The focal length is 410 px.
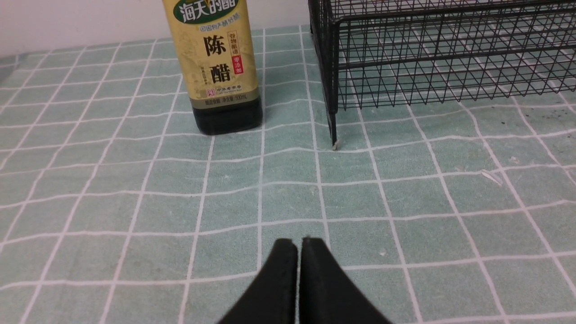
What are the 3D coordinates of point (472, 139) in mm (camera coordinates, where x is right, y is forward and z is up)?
(161, 359, 24)

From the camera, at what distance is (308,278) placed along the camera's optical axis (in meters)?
0.094

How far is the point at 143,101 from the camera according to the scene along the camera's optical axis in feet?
1.442

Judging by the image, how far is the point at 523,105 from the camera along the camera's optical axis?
0.392 m

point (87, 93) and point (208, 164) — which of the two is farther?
point (87, 93)

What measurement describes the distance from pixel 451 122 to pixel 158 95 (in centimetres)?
30.4

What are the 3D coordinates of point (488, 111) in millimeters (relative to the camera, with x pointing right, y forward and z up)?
(189, 388, 53)

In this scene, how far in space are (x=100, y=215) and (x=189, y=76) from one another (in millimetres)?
134

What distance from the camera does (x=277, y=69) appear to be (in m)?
0.474

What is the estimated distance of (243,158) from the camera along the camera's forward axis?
0.360 meters

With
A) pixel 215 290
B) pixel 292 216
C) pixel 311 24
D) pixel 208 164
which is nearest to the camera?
pixel 215 290

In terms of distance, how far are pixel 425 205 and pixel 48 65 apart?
0.480m

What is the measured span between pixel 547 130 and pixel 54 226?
0.418 meters

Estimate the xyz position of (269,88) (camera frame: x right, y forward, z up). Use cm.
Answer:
(-2.2, 44.3, 8.6)

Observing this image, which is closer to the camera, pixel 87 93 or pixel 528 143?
pixel 528 143

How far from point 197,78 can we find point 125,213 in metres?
0.126

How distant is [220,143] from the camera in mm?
379

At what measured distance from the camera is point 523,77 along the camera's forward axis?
0.415 metres

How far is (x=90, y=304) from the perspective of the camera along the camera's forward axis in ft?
0.854

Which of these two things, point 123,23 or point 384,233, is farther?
point 123,23

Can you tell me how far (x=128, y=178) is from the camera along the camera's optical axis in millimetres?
349

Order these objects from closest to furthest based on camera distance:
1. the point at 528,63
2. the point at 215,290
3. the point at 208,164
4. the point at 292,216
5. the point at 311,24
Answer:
1. the point at 215,290
2. the point at 292,216
3. the point at 208,164
4. the point at 528,63
5. the point at 311,24

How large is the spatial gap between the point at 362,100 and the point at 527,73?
0.590 ft
